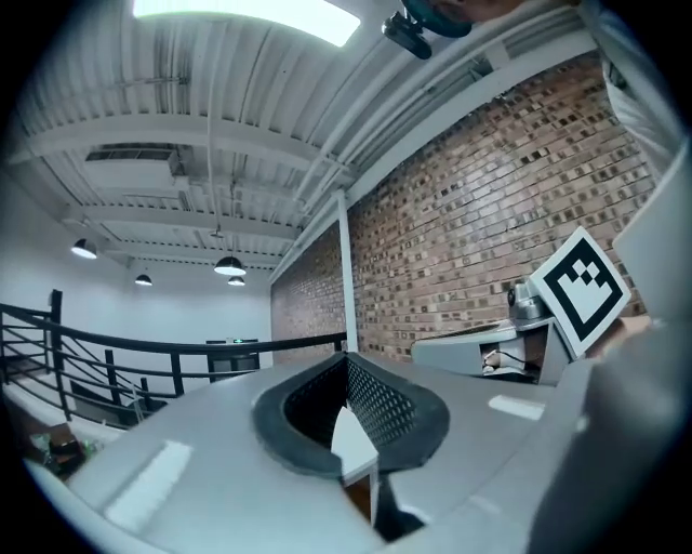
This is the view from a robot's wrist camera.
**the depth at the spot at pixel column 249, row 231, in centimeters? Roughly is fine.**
279 centimeters

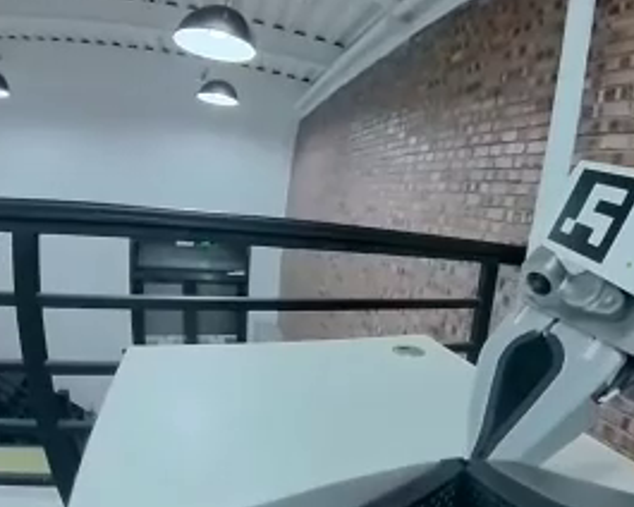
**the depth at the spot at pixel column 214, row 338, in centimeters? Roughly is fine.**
678 centimeters

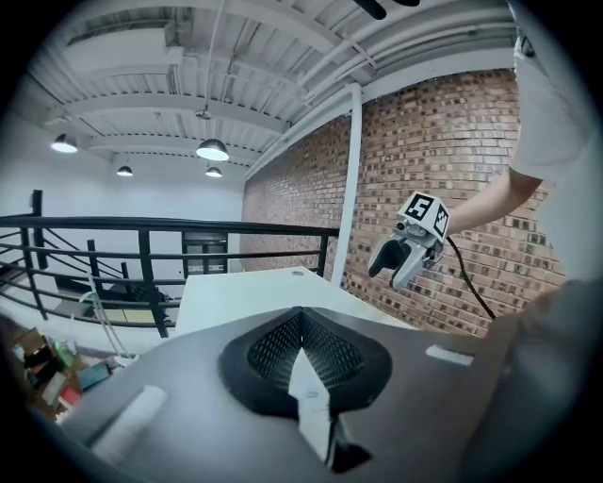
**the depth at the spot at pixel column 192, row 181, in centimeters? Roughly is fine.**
438 centimeters

